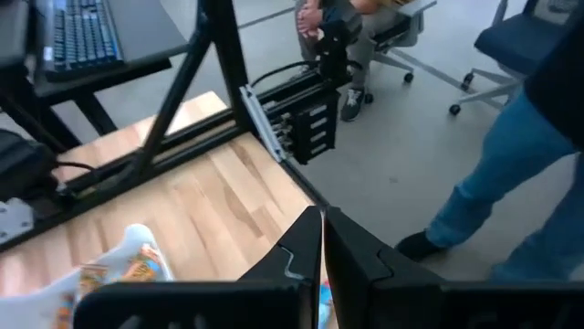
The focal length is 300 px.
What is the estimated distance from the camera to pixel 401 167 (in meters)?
1.597

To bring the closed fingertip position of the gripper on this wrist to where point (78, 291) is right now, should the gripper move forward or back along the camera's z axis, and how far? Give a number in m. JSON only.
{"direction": "forward", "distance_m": 0.249}

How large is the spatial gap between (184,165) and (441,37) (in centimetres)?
252.3

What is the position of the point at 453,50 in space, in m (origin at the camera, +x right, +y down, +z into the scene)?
(1.227, -0.896, 2.254)

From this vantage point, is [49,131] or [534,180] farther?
[534,180]

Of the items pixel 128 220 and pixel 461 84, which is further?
pixel 461 84

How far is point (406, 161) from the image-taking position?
1.623 m

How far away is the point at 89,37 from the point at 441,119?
1786 millimetres

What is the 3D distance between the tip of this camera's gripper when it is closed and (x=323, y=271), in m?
0.309

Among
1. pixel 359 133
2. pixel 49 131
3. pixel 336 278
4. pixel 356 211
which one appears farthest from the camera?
pixel 359 133

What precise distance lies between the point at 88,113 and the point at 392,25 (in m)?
1.561

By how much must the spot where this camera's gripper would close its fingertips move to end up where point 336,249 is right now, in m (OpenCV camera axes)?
(0.001, 0.004, -0.028)

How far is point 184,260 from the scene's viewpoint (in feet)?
1.444

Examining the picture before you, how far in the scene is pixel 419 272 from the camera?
0.061 m

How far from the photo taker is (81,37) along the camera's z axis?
0.716 metres

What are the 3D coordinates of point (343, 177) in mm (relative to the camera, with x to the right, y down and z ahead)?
(261, 55, 1577)

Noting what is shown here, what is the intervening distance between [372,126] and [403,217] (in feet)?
2.055

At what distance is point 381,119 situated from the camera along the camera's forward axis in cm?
184.4

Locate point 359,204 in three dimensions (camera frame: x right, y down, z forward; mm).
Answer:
(326, 183, 1471)

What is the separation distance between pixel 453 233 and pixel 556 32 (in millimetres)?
1163

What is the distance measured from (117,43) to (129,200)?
43.2 cm

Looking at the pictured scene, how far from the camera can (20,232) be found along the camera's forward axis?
1.520ft

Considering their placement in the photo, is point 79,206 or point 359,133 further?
point 359,133

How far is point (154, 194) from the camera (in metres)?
0.522

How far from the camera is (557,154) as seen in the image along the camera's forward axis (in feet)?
2.354

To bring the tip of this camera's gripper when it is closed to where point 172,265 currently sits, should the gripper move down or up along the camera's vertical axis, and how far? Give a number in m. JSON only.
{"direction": "down", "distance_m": 0.126}

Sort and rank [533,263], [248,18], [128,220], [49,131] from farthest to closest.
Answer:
[248,18] → [533,263] → [49,131] → [128,220]
